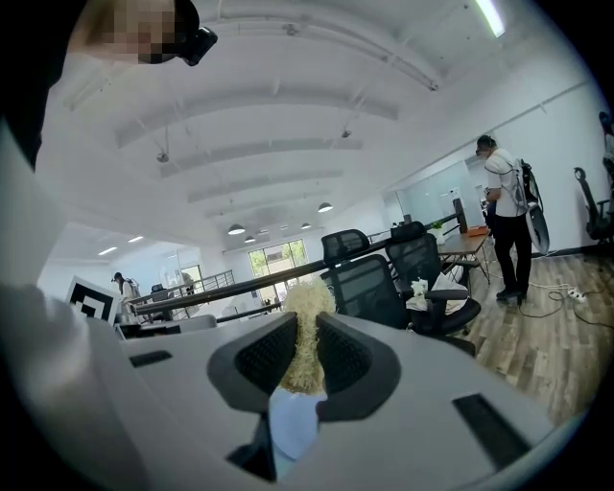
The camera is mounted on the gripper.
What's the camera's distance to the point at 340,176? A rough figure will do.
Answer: 5.0 meters
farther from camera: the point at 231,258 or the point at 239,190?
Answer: the point at 231,258
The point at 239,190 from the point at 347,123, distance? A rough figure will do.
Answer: 3.6 meters
